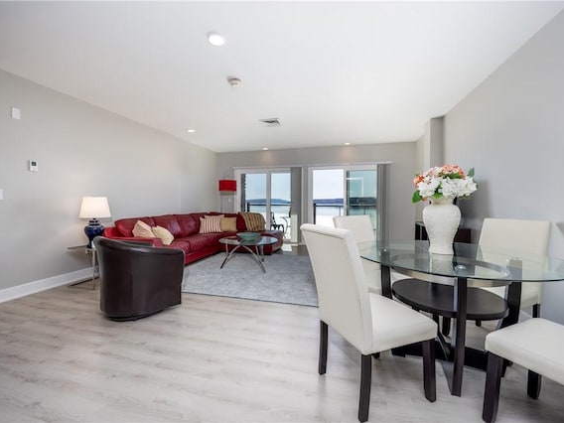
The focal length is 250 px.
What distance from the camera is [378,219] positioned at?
20.0ft

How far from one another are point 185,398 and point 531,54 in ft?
12.2

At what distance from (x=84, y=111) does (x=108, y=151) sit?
0.61 m

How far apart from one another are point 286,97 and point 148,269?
105 inches

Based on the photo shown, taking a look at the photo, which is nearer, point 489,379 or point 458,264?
point 489,379

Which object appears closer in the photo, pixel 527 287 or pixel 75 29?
pixel 527 287

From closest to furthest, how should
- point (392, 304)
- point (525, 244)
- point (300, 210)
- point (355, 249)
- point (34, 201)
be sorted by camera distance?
point (355, 249) < point (392, 304) < point (525, 244) < point (34, 201) < point (300, 210)

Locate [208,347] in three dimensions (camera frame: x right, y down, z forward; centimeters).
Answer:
(-56, 104, 195)

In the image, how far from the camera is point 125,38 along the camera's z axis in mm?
2226

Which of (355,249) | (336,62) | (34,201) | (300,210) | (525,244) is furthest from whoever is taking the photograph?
(300,210)

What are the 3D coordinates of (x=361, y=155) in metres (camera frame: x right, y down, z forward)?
(1.96, -1.38, 6.21)

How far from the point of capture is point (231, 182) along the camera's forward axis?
665 centimetres

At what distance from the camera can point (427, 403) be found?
54.4 inches

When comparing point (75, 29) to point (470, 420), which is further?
point (75, 29)

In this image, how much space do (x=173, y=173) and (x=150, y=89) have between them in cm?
250

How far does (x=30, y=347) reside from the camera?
6.34ft

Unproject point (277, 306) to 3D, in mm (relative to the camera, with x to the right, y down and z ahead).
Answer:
(-46, 1008, 2704)

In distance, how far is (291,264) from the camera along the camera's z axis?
4.44m

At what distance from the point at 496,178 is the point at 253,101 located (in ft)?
10.1

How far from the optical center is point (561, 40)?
1887 mm

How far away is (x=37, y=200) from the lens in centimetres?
313

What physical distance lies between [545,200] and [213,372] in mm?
2849

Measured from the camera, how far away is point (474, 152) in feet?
10.4
